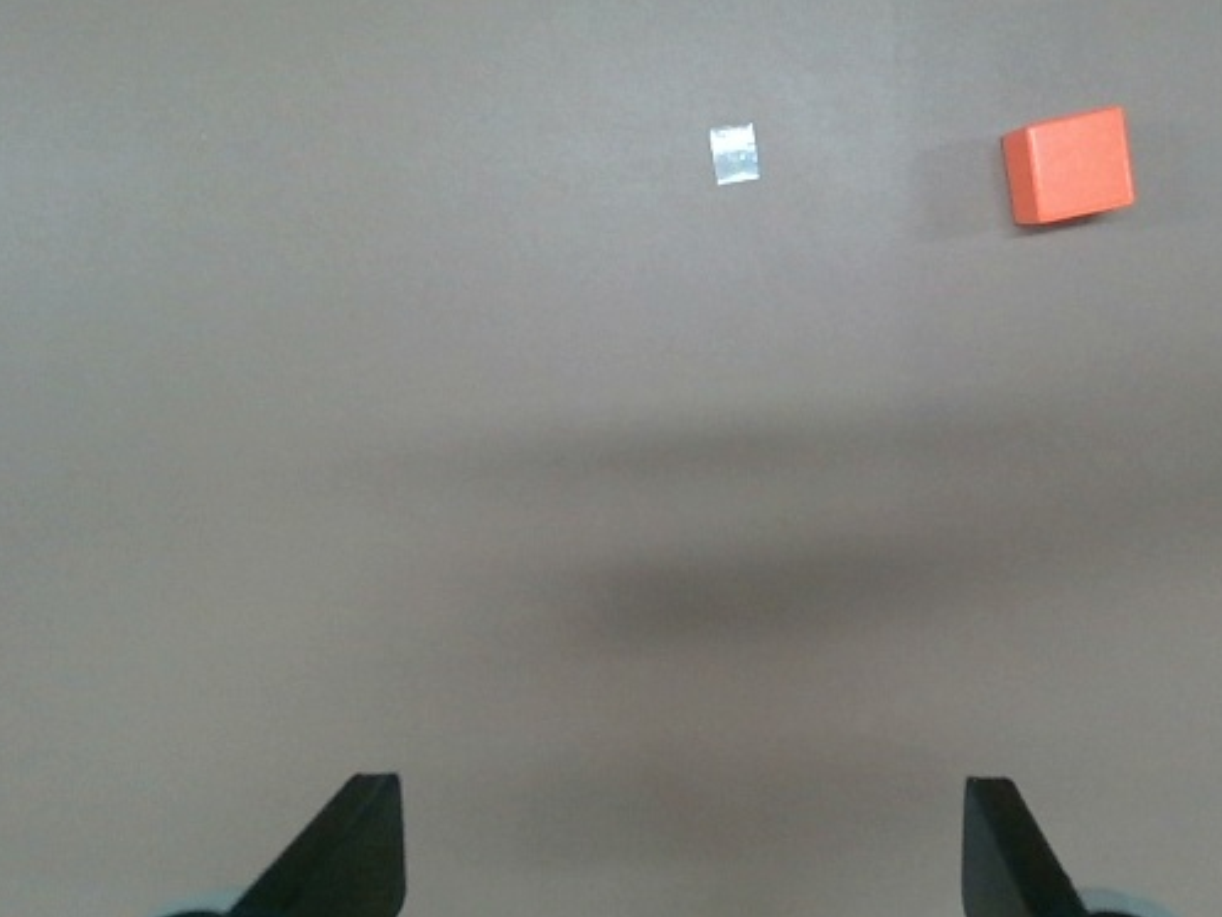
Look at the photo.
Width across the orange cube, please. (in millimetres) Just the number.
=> 61
